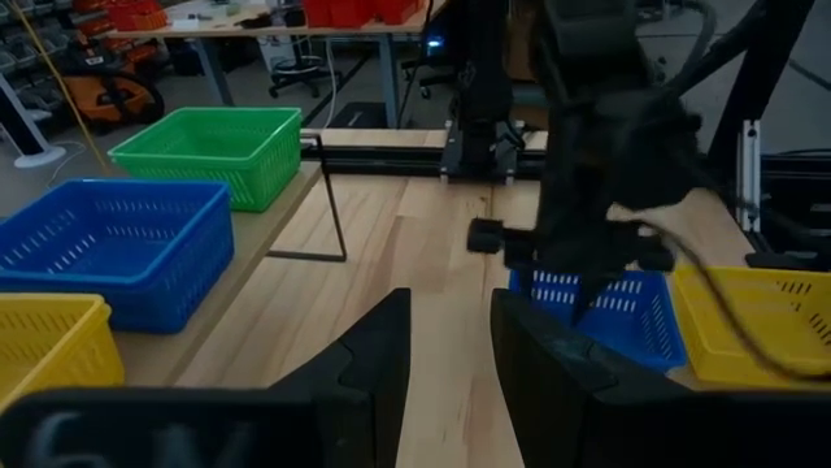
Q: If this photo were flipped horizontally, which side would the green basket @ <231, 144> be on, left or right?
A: right
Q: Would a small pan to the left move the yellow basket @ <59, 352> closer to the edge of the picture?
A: no
